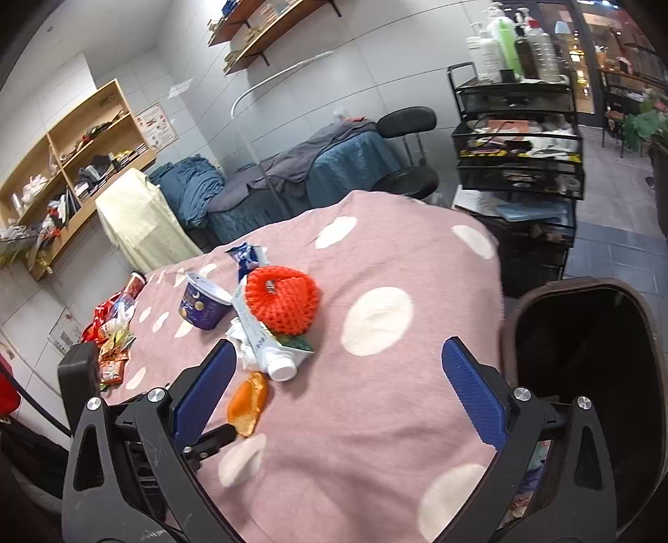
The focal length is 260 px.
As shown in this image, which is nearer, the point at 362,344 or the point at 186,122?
the point at 362,344

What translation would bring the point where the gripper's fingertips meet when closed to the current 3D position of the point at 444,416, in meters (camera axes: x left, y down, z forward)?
(-0.071, 0.065, 0.017)

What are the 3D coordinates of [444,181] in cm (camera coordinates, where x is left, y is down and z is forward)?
(-57.2, -47.7, 125.9)

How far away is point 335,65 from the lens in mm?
1102

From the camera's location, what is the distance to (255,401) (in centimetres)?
25.3

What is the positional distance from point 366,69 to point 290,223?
1111 millimetres

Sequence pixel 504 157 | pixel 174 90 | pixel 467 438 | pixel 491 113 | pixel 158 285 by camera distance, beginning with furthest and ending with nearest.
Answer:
1. pixel 174 90
2. pixel 158 285
3. pixel 491 113
4. pixel 504 157
5. pixel 467 438

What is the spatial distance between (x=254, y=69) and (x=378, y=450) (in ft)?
6.98

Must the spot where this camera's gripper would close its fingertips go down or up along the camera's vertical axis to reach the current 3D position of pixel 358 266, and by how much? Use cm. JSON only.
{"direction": "up", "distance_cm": 4.0}

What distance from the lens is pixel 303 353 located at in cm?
25.7

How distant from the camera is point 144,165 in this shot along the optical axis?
4.714ft

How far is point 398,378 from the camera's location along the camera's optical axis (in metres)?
0.18

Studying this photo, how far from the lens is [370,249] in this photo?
303 mm

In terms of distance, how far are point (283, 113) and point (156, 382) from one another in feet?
6.04

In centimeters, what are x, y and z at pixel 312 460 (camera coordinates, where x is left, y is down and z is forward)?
(1.9, 13.8, 14.8)

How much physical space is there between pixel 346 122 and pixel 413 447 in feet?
4.49

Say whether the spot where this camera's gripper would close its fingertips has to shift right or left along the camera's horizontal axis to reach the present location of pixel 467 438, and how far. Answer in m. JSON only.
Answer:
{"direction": "right", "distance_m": 0.091}

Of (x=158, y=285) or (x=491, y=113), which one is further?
(x=158, y=285)

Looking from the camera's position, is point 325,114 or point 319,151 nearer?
point 319,151

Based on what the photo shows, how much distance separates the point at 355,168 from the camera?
1048 mm

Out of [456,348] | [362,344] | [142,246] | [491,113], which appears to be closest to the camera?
[456,348]

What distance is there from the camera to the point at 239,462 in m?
0.17

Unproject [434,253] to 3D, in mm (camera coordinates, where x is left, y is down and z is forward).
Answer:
(-103, -18, 265)

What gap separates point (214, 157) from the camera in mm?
2676

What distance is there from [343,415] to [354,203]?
1.062 feet

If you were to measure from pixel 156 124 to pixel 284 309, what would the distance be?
3.26 meters

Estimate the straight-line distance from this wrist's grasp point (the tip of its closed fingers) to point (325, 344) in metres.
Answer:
0.13
